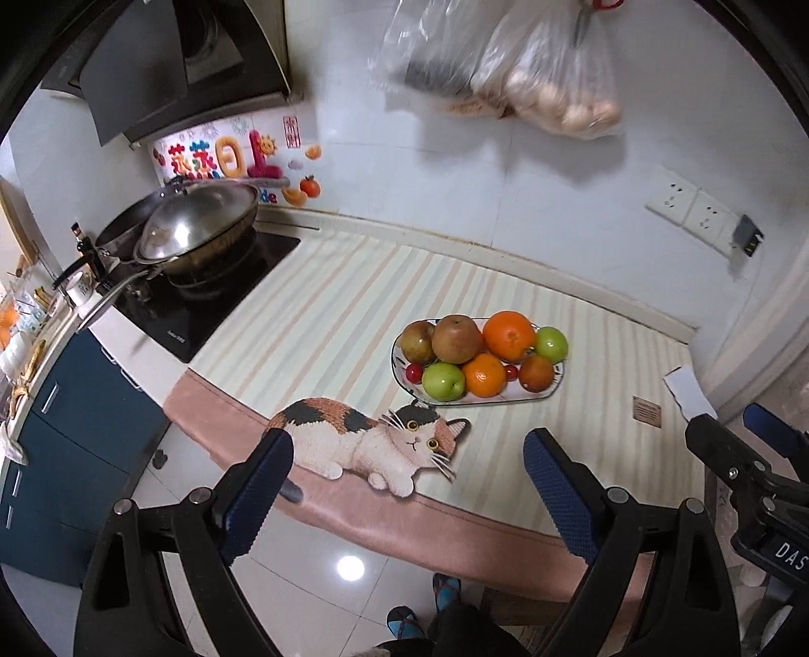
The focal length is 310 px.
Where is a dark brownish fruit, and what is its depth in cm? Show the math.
Location: (537, 370)
Endpoints: (533, 392), (540, 355)
Size in the image = √((540 − 533)² + (392 − 355)²) = 38 px
Physical size ≈ 5.4 cm
Distance from the camera = focal length × physical size ÷ size in the image = 310 × 5.4 ÷ 38 = 44.1 cm
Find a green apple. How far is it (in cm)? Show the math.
Location: (445, 382)
Endpoints: (421, 382), (465, 382)
Size in the image = 465 − 421 = 44 px
Physical size ≈ 5.9 cm
Distance from the camera = focal length × physical size ÷ size in the image = 310 × 5.9 ÷ 44 = 41.6 cm
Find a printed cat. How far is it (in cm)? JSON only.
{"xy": [335, 438], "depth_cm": 41.3}
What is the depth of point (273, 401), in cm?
44.6
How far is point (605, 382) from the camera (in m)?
0.468
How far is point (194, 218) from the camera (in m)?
0.472
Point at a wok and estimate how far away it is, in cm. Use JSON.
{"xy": [209, 233], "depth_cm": 47.6}
